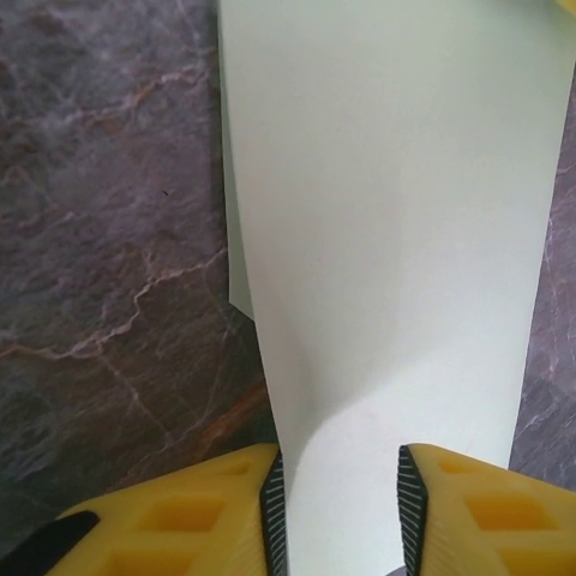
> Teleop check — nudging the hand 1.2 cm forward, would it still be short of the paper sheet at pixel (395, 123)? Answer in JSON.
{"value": true}
